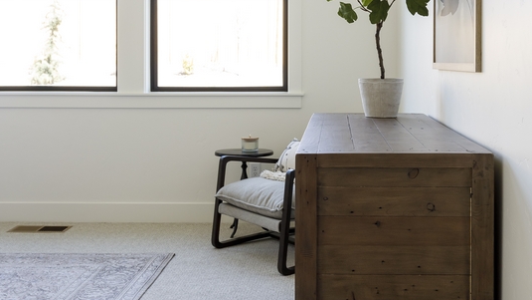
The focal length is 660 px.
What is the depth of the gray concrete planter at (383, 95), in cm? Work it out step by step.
Opposite edges: (358, 84), (403, 84)
Actual span ≈ 18.9 cm
Span in pixels = 403 - 358 = 45 px
Distance = focal length * actual span / span in pixels = 660 * 18.9 / 45 = 277.2 cm
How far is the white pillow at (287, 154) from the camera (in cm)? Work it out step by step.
Opposite edges: (292, 140), (286, 172)
Actual span ≈ 19.5 cm
Span in pixels = sqrt((292 - 286)^2 + (172 - 140)^2) = 33 px
Distance = focal length * actual span / span in pixels = 660 * 19.5 / 33 = 390.0 cm
